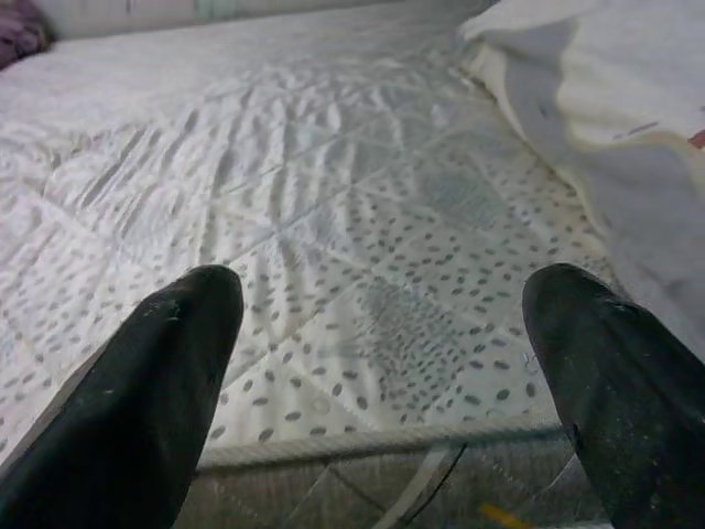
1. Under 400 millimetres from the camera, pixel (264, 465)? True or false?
True.
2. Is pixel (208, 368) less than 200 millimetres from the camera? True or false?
True.
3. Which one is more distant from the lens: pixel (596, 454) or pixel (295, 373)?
Pixel (295, 373).
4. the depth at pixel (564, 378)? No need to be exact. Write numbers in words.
Eighty-three millimetres.
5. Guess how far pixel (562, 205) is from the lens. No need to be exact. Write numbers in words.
Three hundred ninety-four millimetres.
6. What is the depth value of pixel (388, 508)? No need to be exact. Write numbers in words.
Two hundred thirty-three millimetres.
